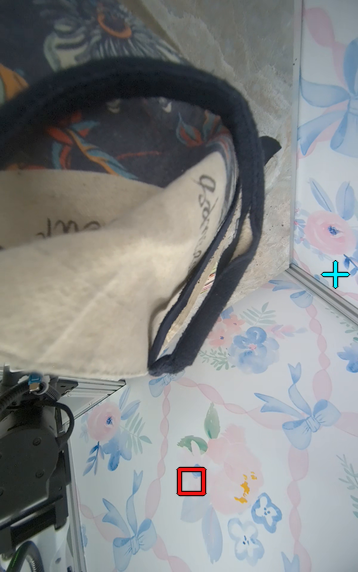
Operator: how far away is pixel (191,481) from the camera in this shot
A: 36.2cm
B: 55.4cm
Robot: B
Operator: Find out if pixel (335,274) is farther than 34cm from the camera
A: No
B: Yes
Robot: B
